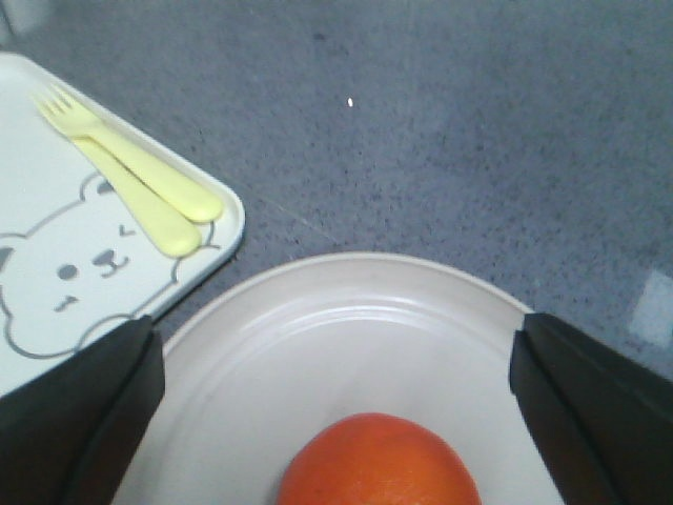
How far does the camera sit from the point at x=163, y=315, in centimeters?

25.4

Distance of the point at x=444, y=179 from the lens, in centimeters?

32.5

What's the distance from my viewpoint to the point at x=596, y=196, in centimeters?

31.9

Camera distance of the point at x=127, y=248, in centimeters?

27.5

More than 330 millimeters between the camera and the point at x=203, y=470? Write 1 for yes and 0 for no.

0

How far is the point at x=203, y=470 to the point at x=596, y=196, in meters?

0.267

